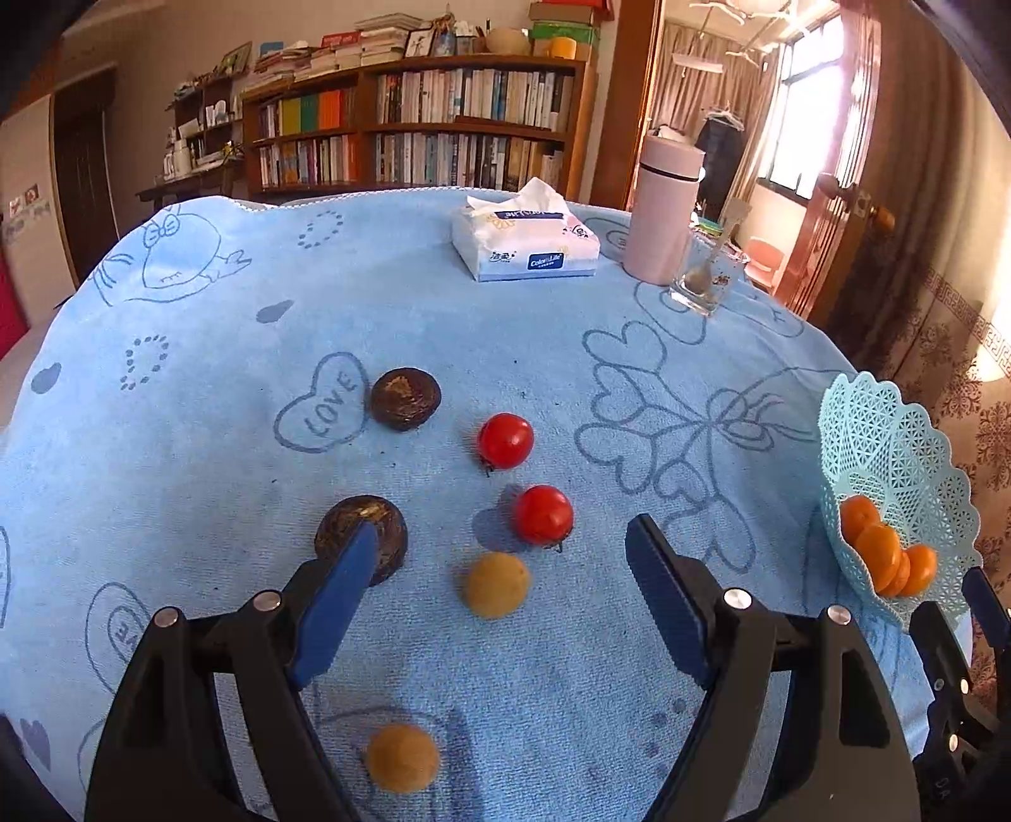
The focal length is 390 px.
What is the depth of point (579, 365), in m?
0.262
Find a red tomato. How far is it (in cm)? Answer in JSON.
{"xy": [544, 514], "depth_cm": 16.3}
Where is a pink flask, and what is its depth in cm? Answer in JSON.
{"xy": [664, 215], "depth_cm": 32.4}
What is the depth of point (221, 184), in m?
1.276
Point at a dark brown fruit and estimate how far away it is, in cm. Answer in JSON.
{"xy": [405, 399], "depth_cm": 20.0}
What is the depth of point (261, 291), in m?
0.290
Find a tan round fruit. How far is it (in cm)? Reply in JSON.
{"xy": [496, 583], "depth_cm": 14.0}
